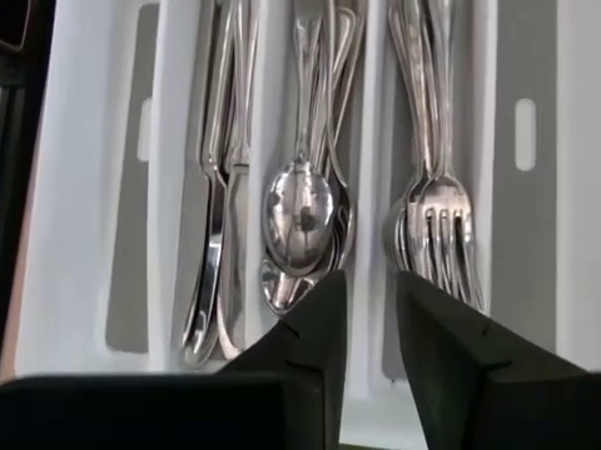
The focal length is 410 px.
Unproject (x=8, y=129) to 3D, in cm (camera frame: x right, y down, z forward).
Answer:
(-20.4, -6.7, 30.0)

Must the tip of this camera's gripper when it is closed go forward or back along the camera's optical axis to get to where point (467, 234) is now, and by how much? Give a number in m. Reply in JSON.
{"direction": "forward", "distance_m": 0.091}

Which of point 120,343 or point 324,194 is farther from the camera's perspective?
point 120,343

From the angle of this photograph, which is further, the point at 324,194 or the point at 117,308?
the point at 117,308

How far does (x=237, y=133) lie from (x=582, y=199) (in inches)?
7.76

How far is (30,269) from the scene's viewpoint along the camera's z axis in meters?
0.234

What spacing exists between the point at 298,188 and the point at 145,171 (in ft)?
0.362

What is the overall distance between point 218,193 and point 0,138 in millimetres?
174

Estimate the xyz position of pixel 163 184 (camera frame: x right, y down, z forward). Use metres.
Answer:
(-0.079, -0.024, 0.245)

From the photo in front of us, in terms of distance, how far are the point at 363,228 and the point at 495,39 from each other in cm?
11.8

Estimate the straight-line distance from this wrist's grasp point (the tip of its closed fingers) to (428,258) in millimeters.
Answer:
104

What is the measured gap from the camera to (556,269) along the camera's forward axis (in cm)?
21.4

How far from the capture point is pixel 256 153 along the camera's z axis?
0.742 feet

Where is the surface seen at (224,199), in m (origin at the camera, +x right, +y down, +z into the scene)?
(-0.045, -0.015, 0.249)

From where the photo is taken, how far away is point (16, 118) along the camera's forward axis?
298 millimetres

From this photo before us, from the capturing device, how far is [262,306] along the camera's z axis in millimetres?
224

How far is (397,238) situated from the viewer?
0.209 metres

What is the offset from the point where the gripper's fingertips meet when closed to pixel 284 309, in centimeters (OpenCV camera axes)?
(-2.7, 2.6, 10.4)

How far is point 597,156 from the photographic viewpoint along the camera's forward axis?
192 mm

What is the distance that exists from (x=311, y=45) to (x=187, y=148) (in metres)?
0.098

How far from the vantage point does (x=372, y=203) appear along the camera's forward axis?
210 mm

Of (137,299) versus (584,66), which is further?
(137,299)

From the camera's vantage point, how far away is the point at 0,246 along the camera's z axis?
29.0cm

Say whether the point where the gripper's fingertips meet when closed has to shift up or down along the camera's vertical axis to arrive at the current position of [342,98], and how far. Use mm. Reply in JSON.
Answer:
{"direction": "up", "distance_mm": 90}

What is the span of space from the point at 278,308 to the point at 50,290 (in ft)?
0.442
